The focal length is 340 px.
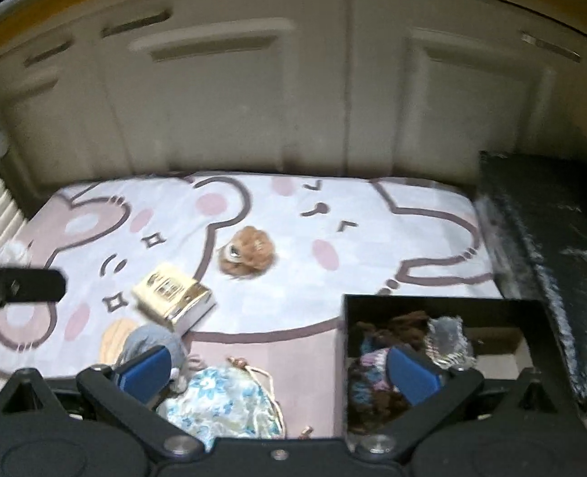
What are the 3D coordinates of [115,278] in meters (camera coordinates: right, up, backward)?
(-0.214, -0.045, -0.362)

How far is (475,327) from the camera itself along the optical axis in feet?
0.917

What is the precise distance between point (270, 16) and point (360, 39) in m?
0.108

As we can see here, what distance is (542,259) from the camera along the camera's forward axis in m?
0.272

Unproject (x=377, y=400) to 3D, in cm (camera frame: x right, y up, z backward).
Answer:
(6.2, -11.7, -22.0)

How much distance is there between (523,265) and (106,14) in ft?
1.914

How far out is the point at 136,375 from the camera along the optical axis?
0.088 meters

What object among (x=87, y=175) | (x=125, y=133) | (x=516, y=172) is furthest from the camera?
(x=87, y=175)

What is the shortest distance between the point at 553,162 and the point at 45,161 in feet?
2.835

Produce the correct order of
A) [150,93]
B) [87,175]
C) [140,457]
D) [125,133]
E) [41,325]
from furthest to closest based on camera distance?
[87,175], [125,133], [150,93], [41,325], [140,457]

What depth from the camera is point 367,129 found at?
439 millimetres

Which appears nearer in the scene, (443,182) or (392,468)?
(392,468)

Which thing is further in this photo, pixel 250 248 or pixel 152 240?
pixel 152 240

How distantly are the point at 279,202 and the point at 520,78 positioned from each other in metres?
0.378

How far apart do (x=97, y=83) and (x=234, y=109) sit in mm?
219

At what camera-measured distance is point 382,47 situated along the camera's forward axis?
35.0 cm

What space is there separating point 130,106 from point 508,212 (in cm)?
52.6

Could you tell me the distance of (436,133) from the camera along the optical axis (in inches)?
16.64

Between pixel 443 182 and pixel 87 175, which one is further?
pixel 87 175

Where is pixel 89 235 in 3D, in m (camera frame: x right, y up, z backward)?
(-0.295, 0.010, -0.425)

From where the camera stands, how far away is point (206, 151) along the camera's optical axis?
1.603 ft

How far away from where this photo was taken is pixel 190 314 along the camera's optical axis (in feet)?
1.005

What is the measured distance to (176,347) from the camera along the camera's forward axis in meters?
0.247
